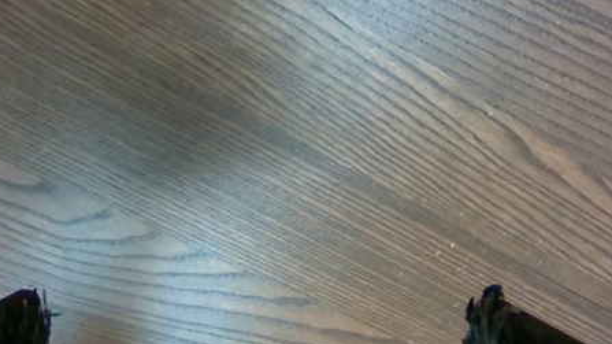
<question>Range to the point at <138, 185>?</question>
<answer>approximately 25.3 centimetres</answer>
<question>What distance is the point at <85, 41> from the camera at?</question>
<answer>approximately 22.0 centimetres</answer>
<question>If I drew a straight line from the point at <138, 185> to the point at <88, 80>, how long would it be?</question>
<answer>approximately 6.6 centimetres</answer>
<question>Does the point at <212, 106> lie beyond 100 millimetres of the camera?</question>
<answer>yes</answer>
